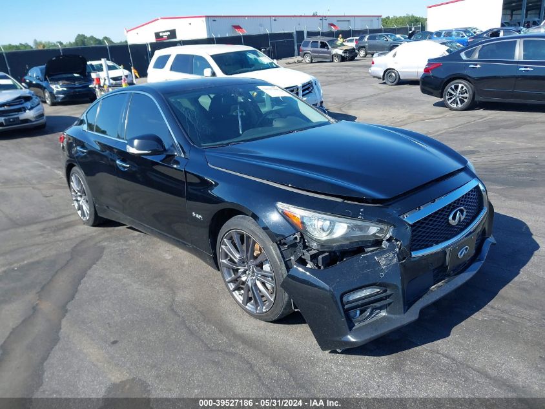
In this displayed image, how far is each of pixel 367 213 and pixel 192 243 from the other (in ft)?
5.61

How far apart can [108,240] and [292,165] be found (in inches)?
119

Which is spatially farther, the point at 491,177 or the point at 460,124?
the point at 460,124

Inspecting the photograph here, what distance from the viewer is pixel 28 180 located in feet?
27.9

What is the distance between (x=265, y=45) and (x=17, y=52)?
21.8m

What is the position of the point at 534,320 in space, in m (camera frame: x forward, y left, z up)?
(3.30, -1.80, -0.80)

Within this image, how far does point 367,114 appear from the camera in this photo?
12397mm

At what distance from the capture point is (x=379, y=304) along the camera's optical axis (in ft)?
9.55

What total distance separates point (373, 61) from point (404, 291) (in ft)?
55.4

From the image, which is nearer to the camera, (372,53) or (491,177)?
(491,177)

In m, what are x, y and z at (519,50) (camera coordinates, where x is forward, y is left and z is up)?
(10.64, -5.48, 3.42)

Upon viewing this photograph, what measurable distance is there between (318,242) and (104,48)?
33.9 metres

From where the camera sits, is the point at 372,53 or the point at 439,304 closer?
the point at 439,304

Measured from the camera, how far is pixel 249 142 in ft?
13.3

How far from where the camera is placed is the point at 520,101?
10645 millimetres

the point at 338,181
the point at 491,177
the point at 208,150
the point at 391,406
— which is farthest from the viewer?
the point at 491,177

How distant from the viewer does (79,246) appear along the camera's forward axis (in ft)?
17.9

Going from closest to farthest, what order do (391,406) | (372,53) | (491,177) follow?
(391,406) → (491,177) → (372,53)

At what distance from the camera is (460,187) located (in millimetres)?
3392

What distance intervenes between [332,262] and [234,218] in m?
0.87

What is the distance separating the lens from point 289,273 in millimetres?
3025

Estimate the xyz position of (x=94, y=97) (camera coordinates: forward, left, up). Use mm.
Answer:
(17942, 6645, 4005)

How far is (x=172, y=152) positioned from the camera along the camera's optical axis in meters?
4.05
